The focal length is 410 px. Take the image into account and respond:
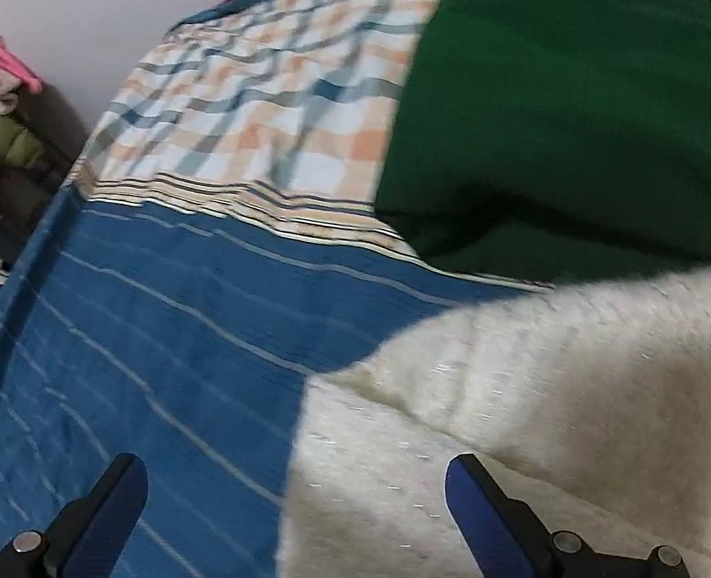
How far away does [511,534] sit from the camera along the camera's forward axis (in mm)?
72

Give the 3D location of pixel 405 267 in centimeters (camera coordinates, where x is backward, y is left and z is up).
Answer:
(-22.8, -2.8, 1.3)

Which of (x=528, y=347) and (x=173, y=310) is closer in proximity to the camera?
(x=528, y=347)

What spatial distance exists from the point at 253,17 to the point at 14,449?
778 mm

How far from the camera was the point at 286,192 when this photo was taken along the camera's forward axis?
1.017 ft

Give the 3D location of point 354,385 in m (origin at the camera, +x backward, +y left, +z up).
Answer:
(-0.193, 0.000, -0.046)

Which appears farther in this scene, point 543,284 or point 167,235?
point 167,235

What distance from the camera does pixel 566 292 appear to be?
0.17 metres

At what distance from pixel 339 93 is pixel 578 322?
304mm

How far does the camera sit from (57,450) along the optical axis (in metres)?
0.26

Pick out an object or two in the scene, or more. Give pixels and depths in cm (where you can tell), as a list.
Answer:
- fluffy cream-white fleece garment (523, 423): 14.6 cm
- dark green knit garment (589, 111)

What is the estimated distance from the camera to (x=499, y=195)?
0.18 meters

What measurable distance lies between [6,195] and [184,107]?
116.7cm

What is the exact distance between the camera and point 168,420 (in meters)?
0.23

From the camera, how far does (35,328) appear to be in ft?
1.22

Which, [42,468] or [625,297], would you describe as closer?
[625,297]

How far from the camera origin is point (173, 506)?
197 mm

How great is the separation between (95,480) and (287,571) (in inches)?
7.19
